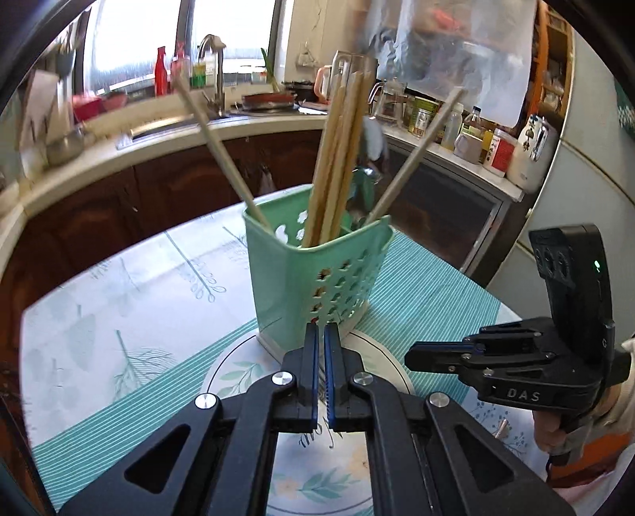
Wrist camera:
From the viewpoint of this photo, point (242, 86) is 107.0 cm away.
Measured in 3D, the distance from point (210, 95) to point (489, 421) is 150.4 cm.
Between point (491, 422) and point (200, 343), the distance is 33.1 cm.
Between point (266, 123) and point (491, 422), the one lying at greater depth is point (266, 123).
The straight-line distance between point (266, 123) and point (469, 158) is 66.0 cm.
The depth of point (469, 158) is 62.9 cm.
